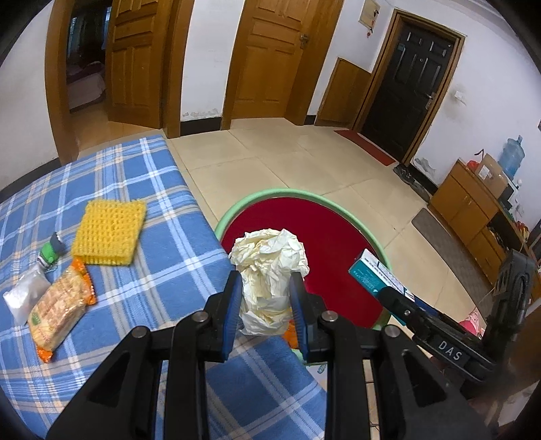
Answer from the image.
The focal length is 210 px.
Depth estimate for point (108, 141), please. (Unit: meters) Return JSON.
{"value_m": 1.24}

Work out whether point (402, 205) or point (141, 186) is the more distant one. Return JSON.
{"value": "point (402, 205)"}

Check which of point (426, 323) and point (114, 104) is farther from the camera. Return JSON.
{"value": "point (114, 104)"}

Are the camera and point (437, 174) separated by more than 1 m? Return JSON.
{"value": true}

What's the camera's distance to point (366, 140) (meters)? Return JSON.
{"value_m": 2.34}

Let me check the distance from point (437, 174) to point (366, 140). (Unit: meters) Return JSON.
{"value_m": 1.03}

